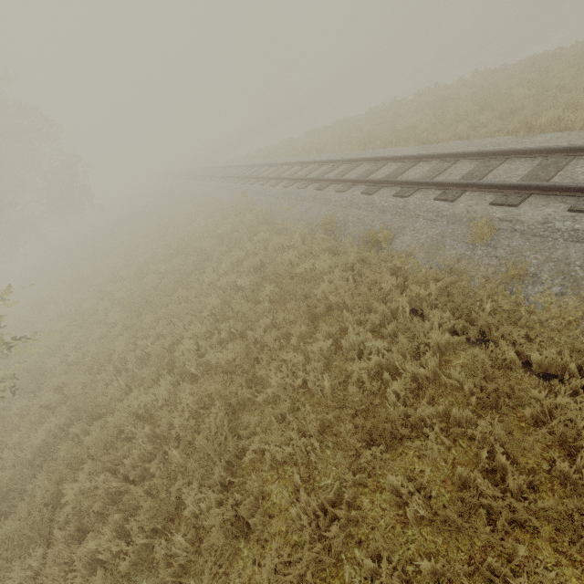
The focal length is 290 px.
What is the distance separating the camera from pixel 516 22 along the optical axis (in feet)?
105

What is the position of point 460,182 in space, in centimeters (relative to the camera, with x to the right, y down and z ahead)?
(370, -242, 642)

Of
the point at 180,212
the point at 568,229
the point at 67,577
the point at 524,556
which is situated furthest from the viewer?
the point at 180,212

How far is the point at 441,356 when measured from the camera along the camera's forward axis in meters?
4.38

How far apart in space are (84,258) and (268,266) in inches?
605

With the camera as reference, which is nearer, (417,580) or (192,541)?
(417,580)

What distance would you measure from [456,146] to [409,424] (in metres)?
8.91

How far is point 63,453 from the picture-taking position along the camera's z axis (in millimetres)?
5297

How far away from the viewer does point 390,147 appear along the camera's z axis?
12.5 meters

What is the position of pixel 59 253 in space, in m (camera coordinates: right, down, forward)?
(-18.81, -3.14, 23.66)

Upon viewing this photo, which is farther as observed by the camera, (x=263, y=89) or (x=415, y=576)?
(x=263, y=89)

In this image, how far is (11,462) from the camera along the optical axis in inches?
245

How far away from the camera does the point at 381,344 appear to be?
15.2ft

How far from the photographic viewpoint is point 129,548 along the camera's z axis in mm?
3732

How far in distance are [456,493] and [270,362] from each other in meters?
3.31

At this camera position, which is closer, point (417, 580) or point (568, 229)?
point (417, 580)

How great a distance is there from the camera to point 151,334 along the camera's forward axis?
784 cm

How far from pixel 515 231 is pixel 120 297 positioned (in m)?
11.8

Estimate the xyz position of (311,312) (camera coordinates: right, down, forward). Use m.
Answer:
(0.41, 0.43, 6.07)

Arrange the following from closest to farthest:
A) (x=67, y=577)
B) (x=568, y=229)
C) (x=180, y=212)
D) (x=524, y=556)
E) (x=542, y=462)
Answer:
(x=524, y=556) < (x=542, y=462) < (x=67, y=577) < (x=568, y=229) < (x=180, y=212)

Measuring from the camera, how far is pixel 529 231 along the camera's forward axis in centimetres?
493

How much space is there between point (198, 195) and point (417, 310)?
19.1 meters
